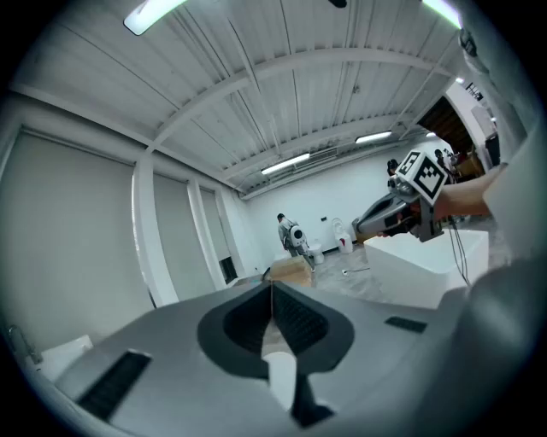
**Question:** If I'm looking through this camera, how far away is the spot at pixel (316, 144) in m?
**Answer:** 2.82 m

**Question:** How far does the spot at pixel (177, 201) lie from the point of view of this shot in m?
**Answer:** 1.71 m

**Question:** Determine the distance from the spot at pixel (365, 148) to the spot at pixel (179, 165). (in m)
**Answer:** 4.80 m

